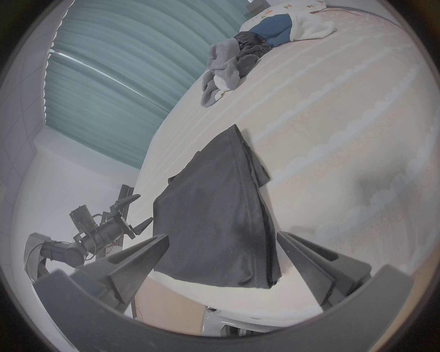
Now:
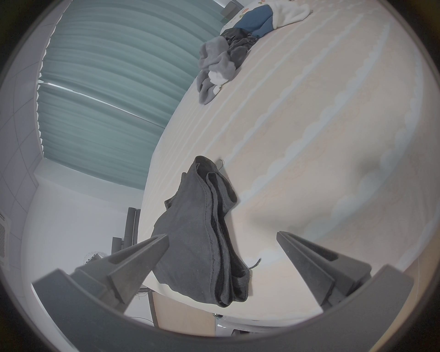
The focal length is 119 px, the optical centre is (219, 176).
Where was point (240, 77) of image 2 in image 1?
[243, 89]
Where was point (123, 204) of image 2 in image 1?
[117, 180]
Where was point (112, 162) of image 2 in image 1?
[112, 138]
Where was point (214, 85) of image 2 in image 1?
[218, 89]
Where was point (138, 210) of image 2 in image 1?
[131, 188]
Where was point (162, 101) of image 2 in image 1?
[170, 86]
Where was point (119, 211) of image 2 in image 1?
[112, 186]
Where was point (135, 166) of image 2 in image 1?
[134, 145]
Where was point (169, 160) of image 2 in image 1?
[166, 151]
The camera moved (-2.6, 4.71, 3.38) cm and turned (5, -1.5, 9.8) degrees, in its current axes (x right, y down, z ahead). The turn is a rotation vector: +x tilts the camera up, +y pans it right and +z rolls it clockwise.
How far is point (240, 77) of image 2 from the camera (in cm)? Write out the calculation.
Same point in image 1: (243, 89)
Lens distortion: too large to triangulate
Depth by eye ≈ 24.9 cm
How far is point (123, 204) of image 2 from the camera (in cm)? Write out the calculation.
Same point in image 1: (117, 180)
Lens distortion: too large to triangulate
Depth by eye ≈ 192.6 cm
